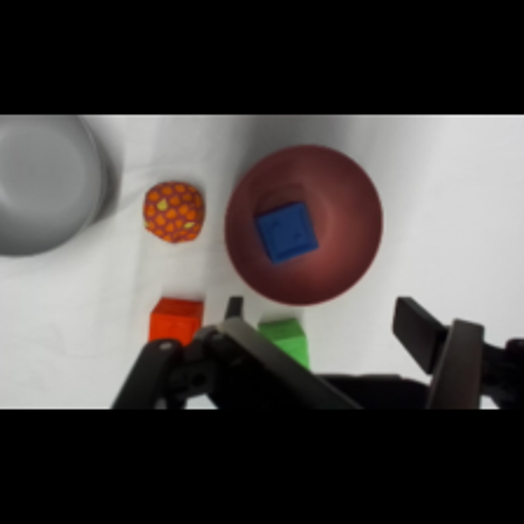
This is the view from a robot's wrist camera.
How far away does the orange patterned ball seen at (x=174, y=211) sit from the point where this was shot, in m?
0.290 m.
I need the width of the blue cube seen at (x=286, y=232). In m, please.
0.055 m.
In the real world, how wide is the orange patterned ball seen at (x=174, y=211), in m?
0.059 m.
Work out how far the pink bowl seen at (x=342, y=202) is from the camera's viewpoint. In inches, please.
13.6 in.
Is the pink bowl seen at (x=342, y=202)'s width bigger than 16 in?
No.
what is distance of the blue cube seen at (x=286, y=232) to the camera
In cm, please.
32.9 cm.
